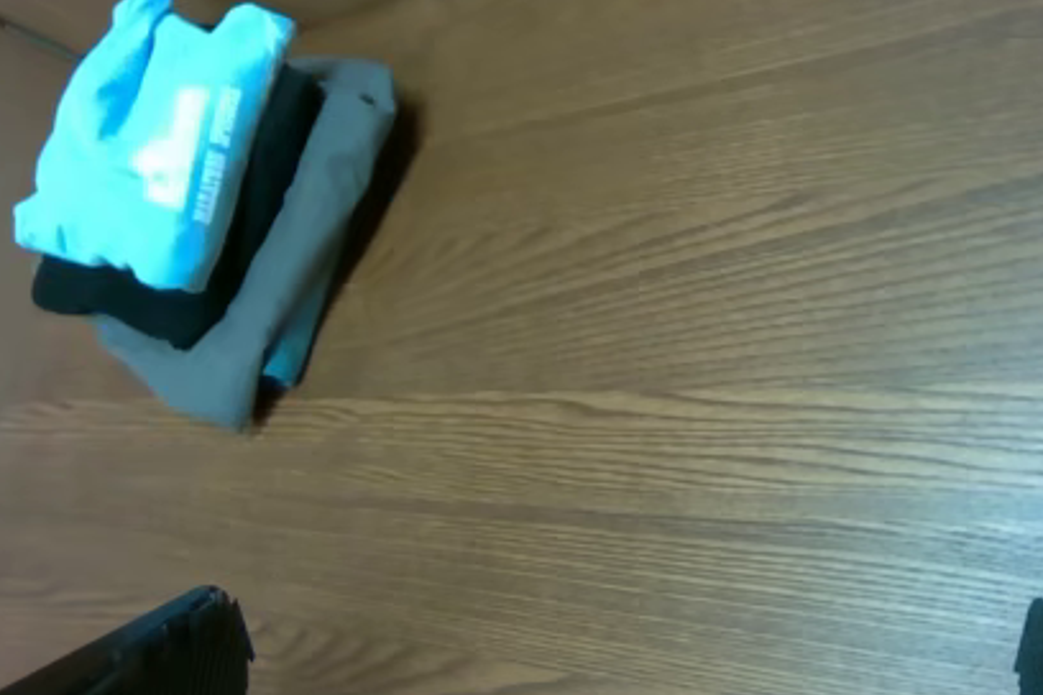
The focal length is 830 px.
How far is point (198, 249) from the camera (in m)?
0.58
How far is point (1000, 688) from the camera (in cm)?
36.6
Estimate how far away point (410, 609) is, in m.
0.53
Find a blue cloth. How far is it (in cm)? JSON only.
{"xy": [131, 208], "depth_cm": 58.8}
